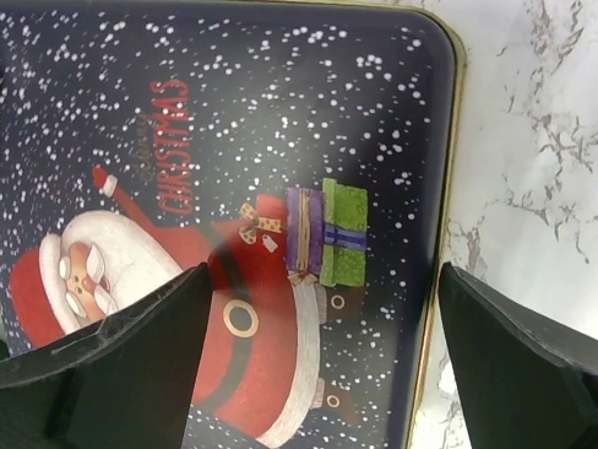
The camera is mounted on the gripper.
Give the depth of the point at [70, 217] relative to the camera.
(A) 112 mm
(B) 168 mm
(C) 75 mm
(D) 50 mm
B

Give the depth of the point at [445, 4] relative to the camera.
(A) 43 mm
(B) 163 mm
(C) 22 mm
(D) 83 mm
B

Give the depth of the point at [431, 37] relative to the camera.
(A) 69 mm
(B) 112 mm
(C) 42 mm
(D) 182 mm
B

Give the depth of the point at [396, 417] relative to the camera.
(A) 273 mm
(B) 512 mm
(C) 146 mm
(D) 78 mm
C

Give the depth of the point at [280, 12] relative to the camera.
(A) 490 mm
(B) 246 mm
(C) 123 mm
C

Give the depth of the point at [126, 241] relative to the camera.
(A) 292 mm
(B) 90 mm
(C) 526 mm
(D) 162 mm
D

